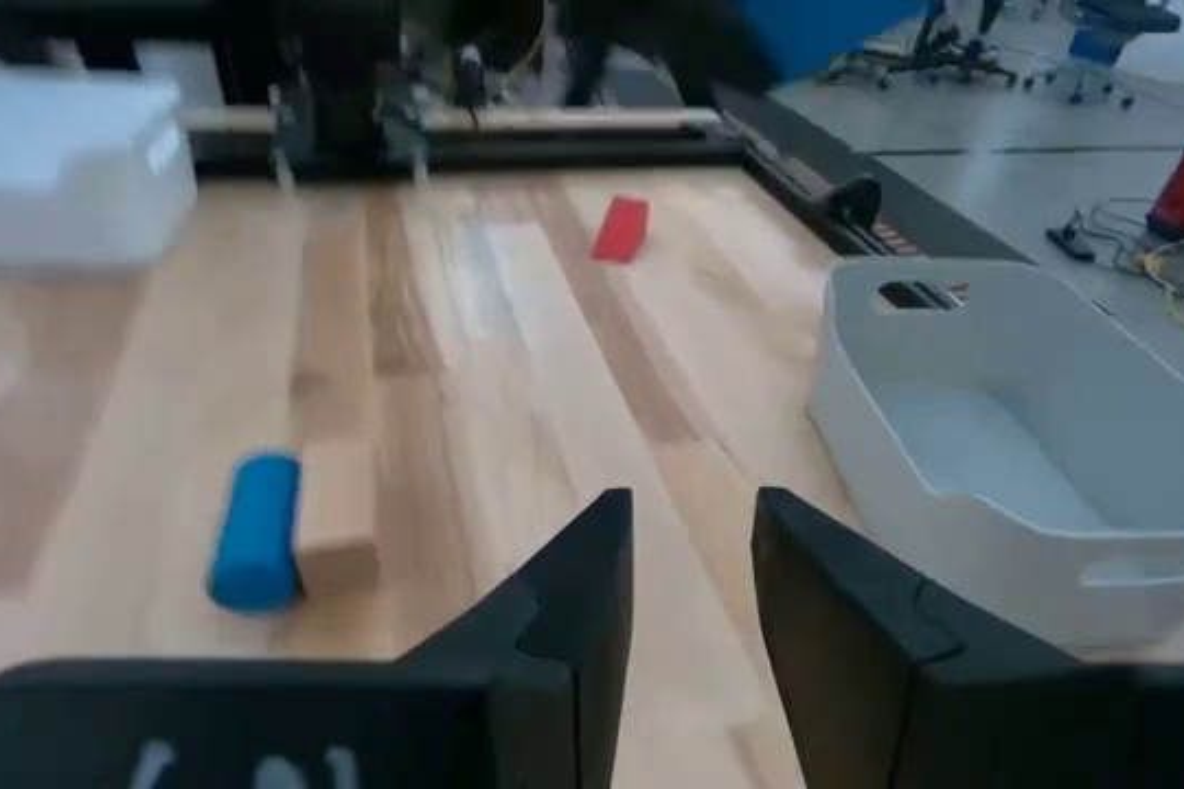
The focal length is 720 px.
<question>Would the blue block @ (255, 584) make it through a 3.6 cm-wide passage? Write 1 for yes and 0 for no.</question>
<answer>1</answer>
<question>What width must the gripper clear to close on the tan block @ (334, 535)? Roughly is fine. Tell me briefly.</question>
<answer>About 3 cm across.</answer>
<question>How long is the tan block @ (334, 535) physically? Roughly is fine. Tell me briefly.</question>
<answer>Best guess, 6 cm.</answer>
